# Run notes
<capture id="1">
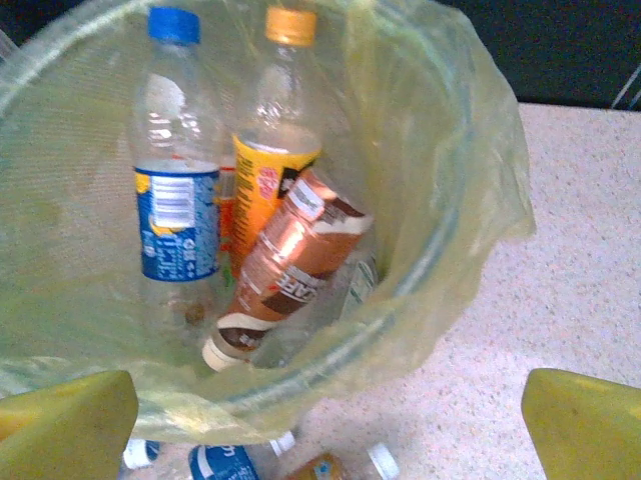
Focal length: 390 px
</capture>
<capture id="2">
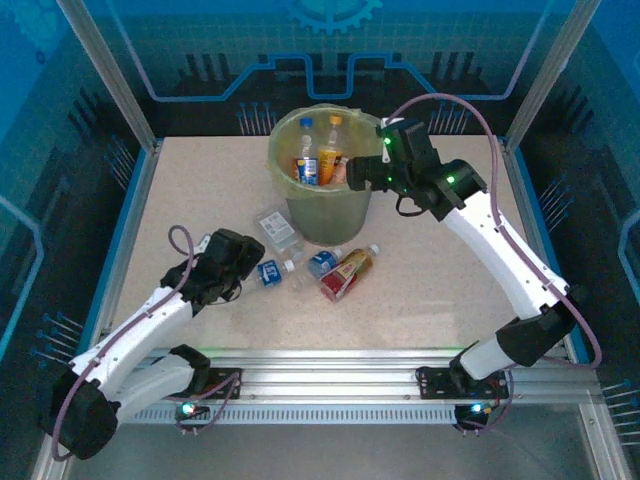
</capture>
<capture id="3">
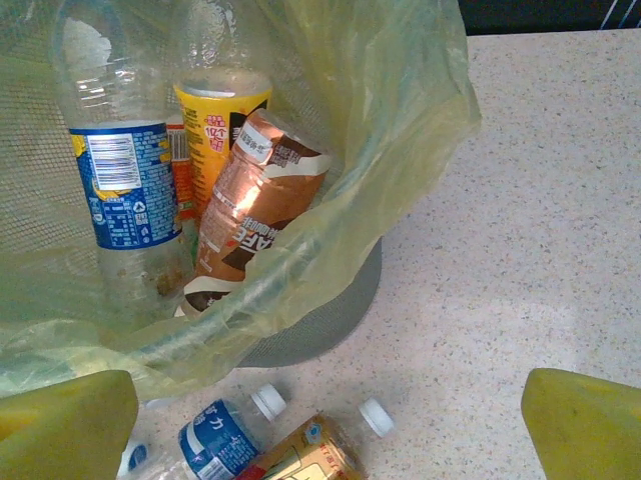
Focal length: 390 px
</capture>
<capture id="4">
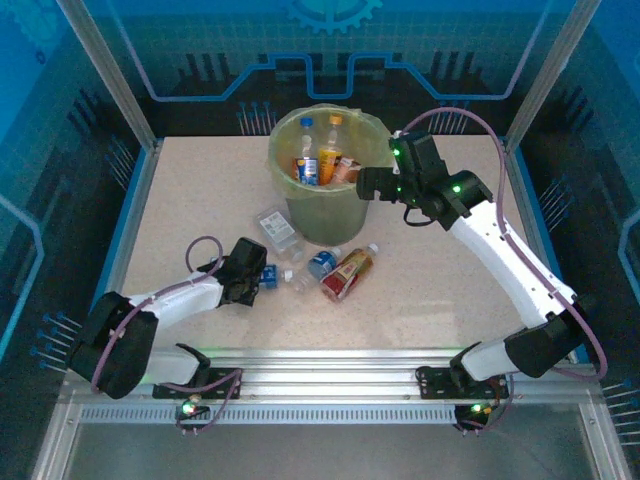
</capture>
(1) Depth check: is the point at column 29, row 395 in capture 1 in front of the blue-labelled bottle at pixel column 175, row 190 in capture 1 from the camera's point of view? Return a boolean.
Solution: True
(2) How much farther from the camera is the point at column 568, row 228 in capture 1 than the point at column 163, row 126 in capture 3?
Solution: 18 cm
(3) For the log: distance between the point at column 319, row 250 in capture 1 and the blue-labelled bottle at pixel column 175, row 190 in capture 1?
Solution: 10 cm
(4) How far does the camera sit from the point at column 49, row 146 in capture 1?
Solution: 25 cm
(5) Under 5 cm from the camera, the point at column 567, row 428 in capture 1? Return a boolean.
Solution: False
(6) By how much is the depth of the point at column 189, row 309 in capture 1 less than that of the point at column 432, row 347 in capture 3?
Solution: 7 cm
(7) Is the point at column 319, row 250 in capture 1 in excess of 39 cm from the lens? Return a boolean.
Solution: False
